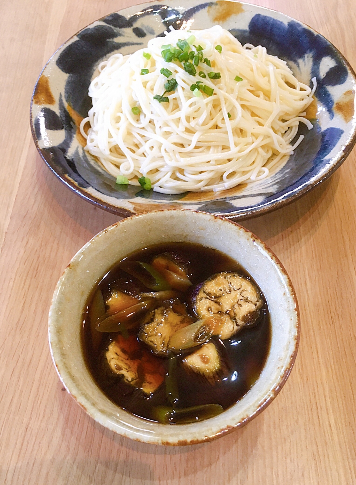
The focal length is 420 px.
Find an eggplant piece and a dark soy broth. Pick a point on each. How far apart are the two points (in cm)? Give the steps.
Eggplant piece: at (228, 301), depth: about 23.3 cm
Dark soy broth: at (188, 383), depth: about 22.2 cm
Gap in the image plane: about 4.8 cm
Depth gap = 23.3 - 22.2 = 1.1 cm
Distance = sqrt(gap in the image plane^2 + depth gap^2) = sqrt(4.8^2 + 1.1^2) = 4.9 cm
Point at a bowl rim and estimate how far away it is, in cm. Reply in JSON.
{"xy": [226, 427], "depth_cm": 17.9}
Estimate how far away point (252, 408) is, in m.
0.183
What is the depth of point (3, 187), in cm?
35.0
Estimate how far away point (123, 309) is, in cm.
23.7
